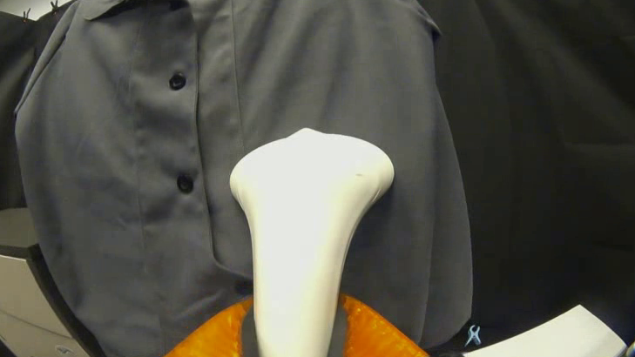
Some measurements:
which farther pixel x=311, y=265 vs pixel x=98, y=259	pixel x=98, y=259
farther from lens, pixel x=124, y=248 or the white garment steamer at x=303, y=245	pixel x=124, y=248
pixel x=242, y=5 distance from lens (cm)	21.4
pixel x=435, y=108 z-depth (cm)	19.0
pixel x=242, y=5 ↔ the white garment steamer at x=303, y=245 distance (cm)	24.7
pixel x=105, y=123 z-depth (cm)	20.9
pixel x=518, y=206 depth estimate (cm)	81.2
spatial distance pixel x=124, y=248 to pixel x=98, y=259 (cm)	3.9
